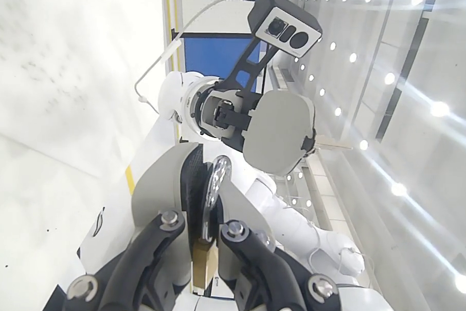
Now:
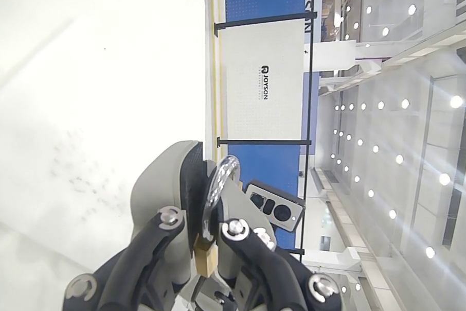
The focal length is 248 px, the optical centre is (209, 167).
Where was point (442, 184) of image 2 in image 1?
[386, 83]
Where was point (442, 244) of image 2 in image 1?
[375, 138]
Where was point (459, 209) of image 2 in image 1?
[395, 107]
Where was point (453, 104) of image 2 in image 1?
[413, 1]
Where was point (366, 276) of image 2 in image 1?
[309, 166]
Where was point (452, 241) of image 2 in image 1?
[384, 135]
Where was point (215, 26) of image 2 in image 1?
out of view
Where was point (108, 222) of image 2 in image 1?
[73, 115]
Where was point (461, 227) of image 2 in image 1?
[394, 123]
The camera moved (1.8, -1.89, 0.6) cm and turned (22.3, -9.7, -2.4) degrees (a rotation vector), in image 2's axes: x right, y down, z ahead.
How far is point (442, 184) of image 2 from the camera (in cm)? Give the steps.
Match in image 1: (386, 83)
Lens distortion: too large to triangulate
Depth by eye: about 515.6 cm
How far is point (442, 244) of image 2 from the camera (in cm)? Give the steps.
Match in image 1: (375, 138)
Lens distortion: too large to triangulate
Depth by eye: about 512.3 cm
